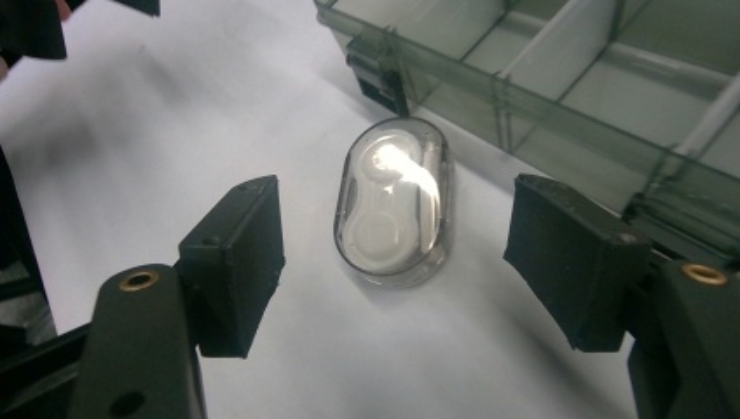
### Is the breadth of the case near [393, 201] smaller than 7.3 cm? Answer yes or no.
Yes.

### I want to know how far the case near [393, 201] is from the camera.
That's 132 mm.

